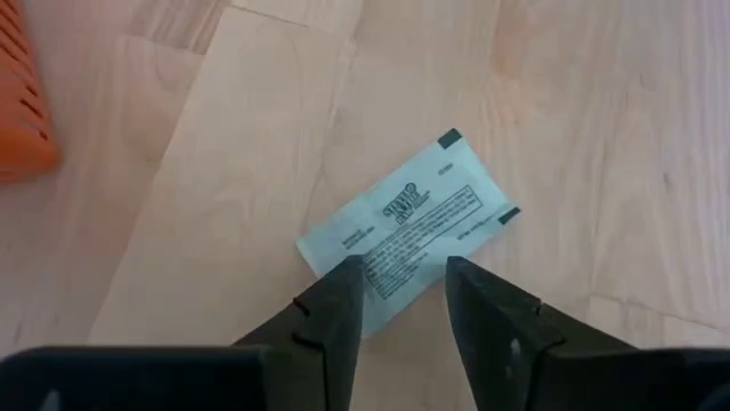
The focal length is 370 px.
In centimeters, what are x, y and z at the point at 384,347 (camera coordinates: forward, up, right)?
(10.4, -3.9, 0.5)

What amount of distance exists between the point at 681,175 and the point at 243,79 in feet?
0.486

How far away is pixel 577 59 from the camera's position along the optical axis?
12.9 cm

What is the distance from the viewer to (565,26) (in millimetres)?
132

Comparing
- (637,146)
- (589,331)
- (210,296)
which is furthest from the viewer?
(637,146)

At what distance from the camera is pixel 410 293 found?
10.7 cm

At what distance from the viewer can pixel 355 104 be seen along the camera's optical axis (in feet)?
0.387

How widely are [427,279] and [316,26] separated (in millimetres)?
89

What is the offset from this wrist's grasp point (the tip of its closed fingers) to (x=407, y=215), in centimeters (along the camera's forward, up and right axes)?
(0.1, 1.7, 0.1)

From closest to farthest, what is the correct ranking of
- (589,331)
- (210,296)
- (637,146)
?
(589,331)
(210,296)
(637,146)

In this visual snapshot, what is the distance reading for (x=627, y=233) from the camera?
0.117 metres

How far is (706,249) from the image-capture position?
0.390ft

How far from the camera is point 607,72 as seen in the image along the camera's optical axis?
130 mm

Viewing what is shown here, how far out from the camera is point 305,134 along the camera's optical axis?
4.51 inches

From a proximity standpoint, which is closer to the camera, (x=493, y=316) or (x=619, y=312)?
(x=493, y=316)

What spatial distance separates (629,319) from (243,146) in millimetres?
128

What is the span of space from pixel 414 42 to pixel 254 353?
0.117 m

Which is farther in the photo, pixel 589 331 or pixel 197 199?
pixel 197 199

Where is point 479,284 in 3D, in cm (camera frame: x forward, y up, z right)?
(8.4, -1.7, 2.5)

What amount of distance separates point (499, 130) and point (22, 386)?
0.122 m

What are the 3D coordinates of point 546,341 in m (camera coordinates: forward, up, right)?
(0.060, -0.022, 0.029)

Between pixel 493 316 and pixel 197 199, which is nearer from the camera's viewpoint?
pixel 493 316

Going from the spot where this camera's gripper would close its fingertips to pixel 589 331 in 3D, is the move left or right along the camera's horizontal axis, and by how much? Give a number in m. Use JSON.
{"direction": "right", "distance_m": 0.028}

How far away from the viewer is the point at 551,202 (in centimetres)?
11.7

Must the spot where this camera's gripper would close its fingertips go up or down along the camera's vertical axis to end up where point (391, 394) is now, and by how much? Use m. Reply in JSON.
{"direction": "down", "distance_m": 0.032}

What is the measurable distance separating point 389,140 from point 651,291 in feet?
0.309

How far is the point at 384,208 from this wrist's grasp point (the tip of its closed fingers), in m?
0.020
